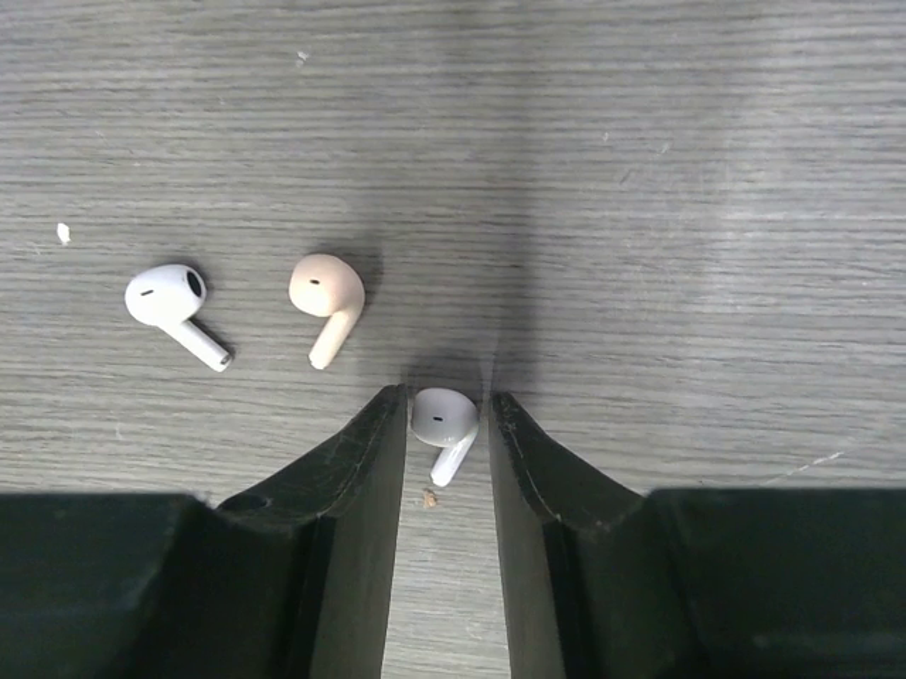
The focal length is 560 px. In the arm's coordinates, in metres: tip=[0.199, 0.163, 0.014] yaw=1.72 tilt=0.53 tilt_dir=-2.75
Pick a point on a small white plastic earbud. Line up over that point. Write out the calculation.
Small white plastic earbud: pixel (164, 296)
Where the gripper would land: (444, 405)
Gap right in the image ~ -0.068 m
Gap up in the image ~ 0.030 m
Image right, in the arm's axes = (cos(yaw), sin(yaw)) = (cos(1.72), sin(1.72)) = (-0.149, 0.989)
Image up, in the arm's axes = (-sin(yaw), cos(yaw)) = (-0.989, -0.149)
Move = gap right * image right + gap up * image up = -0.068 * (-0.149, 0.989) + 0.030 * (-0.989, -0.149) = (-0.020, -0.072) m
Goal = tip + move = (0.199, 0.163) + (-0.020, -0.072) = (0.179, 0.091) m
Distance to move = sqrt((-0.020)**2 + (-0.072)**2) = 0.075 m
Lined up to begin with (within 0.02 m)? 0.075 >= 0.02, so no
